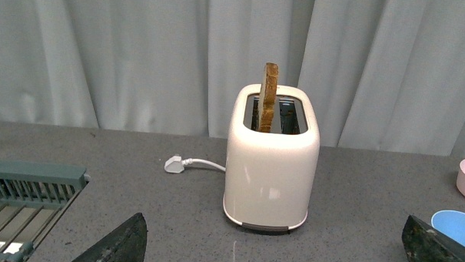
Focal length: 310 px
How far is it, along the gripper's heading, from the fingertips to the blue cup?
(a) 1057 mm
(b) 234 mm
(c) 498 mm
(d) 110 mm
b
Gripper needs to go left or right to reach the blue cup?
(a) right
(b) left
a
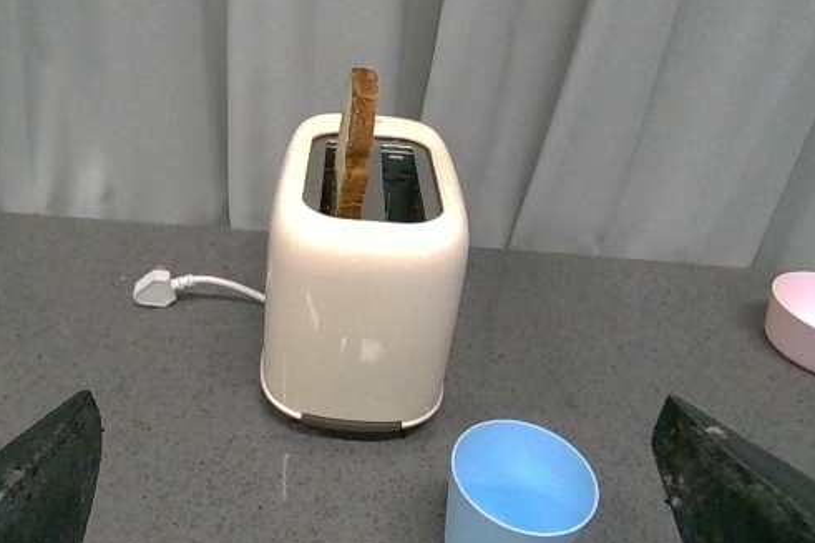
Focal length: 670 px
How far is it, along the gripper's heading, from the fingertips to the blue cup?
(a) 146 mm
(b) 208 mm
(c) 296 mm
b
Gripper needs to go left or right to reach the blue cup?
(a) left
(b) right
b
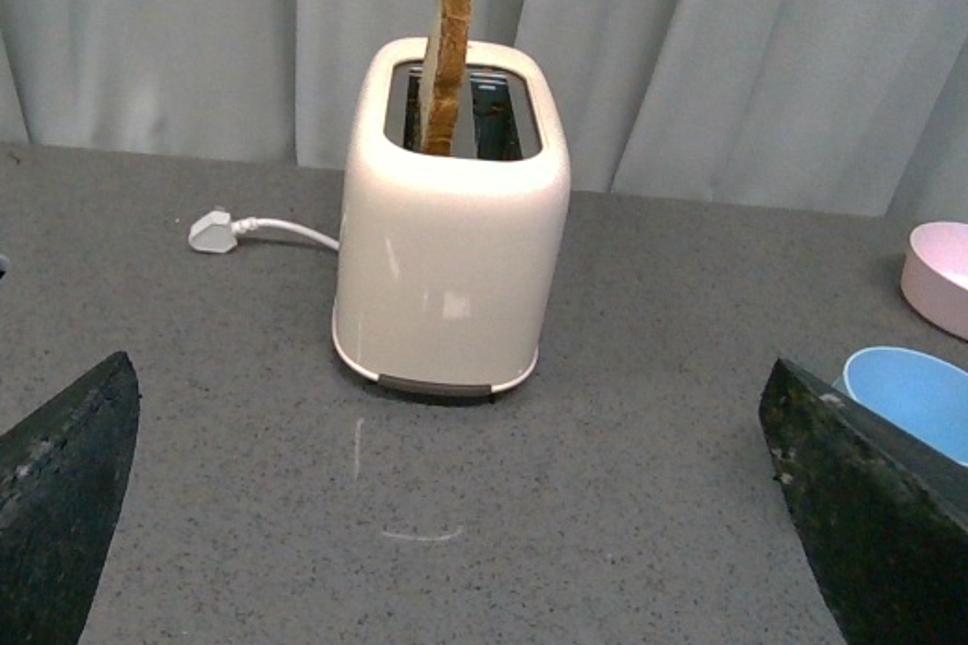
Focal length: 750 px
How far is it, along the gripper's heading, from the fingertips to the blue cup?
(a) 114 mm
(b) 235 mm
b
Gripper needs to go left or right to reach the blue cup?
(a) left
(b) right
b
